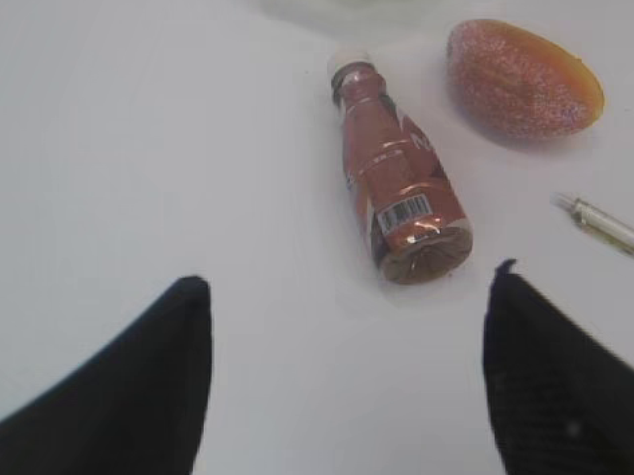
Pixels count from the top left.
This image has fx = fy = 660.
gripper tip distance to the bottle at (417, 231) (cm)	22.9
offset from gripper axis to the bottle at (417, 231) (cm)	right: 3.9, down: 9.2
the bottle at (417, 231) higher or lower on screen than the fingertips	higher
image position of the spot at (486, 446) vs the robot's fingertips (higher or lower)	lower
